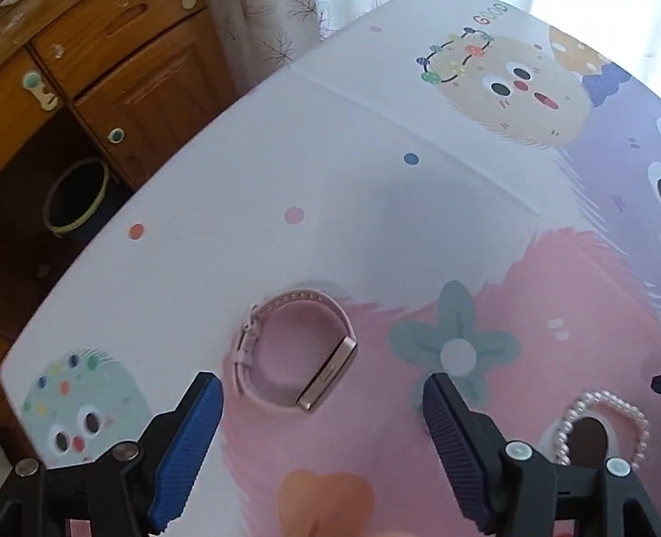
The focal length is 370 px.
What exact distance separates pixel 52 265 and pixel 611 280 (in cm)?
144.7

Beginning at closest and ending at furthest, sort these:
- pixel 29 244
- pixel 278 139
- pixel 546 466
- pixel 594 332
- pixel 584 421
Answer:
pixel 546 466 → pixel 584 421 → pixel 594 332 → pixel 278 139 → pixel 29 244

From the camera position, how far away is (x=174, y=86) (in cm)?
69.9

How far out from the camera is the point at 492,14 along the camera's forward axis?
342 millimetres

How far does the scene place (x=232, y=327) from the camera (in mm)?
207

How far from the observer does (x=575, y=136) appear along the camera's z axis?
0.835ft

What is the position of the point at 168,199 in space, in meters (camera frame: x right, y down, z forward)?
(-0.119, -0.051, 0.247)

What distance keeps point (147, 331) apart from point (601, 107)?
0.449 m

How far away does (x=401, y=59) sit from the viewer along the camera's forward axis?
29.8cm

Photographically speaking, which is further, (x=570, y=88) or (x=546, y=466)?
(x=570, y=88)

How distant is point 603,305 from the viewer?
0.196 m

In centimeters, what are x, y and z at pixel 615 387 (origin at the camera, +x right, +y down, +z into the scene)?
(18.5, 7.6, 17.4)

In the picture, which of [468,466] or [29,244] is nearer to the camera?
[468,466]

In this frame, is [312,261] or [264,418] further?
[312,261]

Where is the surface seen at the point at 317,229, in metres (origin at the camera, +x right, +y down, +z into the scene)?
(-0.008, -0.025, 0.229)

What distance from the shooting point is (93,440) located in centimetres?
18.1

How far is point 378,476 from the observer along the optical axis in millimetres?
170

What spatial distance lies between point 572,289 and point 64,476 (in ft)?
0.874

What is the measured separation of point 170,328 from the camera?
209 mm

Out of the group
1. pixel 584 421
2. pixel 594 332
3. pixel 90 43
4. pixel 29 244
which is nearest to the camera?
pixel 584 421

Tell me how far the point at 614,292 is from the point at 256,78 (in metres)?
0.824

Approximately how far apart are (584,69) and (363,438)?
440mm

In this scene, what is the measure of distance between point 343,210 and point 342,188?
18mm
